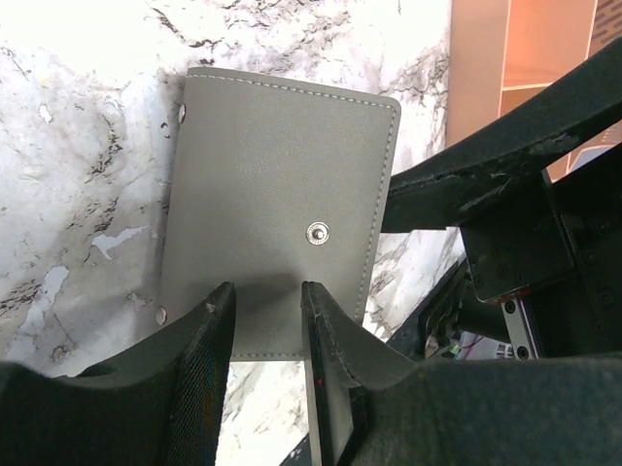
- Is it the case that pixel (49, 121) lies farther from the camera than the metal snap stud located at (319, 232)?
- no
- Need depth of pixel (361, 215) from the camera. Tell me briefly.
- The camera sees pixel (361, 215) at a depth of 6.3 inches.
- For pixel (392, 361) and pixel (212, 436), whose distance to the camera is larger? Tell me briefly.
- From the camera's viewpoint, the farther of pixel (392, 361) and pixel (212, 436) is pixel (212, 436).
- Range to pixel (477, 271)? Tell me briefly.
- Pixel (477, 271) appears at a camera distance of 7.8 inches.
